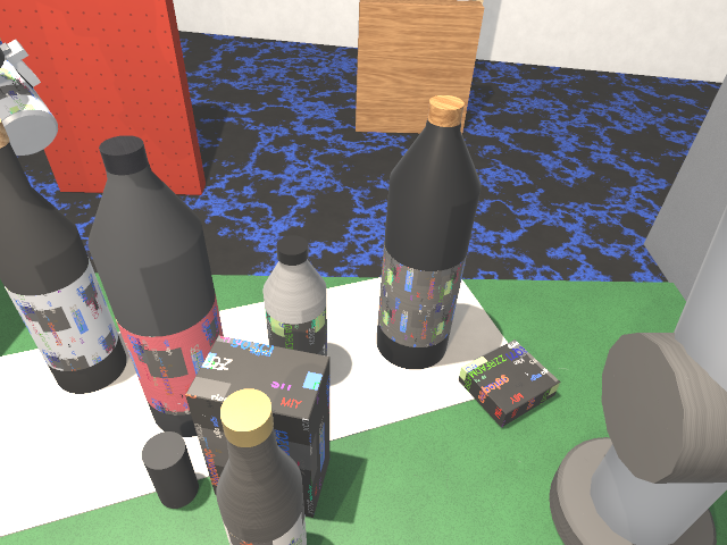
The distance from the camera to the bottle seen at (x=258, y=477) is 341 millimeters.
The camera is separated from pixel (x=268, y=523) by 357 millimeters.
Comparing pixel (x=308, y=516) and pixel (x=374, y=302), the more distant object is pixel (x=374, y=302).
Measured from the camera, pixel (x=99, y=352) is 569 millimeters away.
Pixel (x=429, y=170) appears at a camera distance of 476 millimeters.
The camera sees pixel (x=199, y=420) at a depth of 426 millimeters.
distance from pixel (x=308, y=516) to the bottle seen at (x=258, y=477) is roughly 184 millimeters
